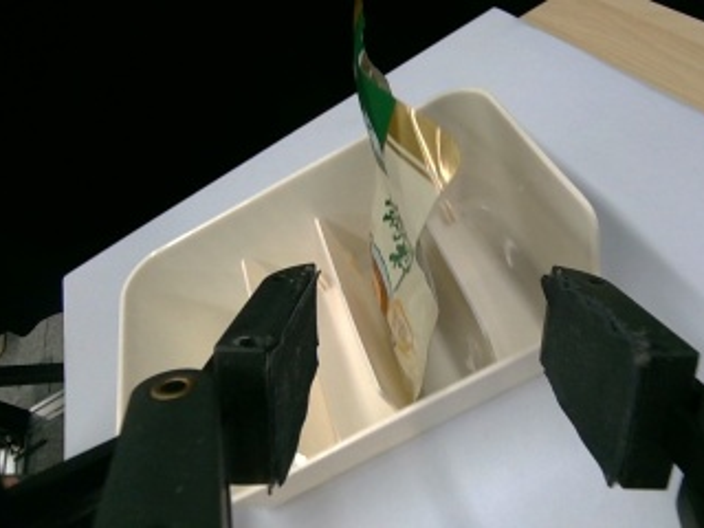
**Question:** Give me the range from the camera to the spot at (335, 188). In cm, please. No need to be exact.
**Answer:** ~29 cm

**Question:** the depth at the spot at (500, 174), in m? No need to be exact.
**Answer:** ~0.29 m

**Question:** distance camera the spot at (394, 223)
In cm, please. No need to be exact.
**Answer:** ~24 cm

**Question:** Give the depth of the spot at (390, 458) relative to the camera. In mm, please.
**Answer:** ~261 mm

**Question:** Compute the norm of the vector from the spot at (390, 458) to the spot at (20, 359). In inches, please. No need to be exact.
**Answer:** ~65 in

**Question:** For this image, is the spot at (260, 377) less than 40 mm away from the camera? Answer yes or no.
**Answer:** No

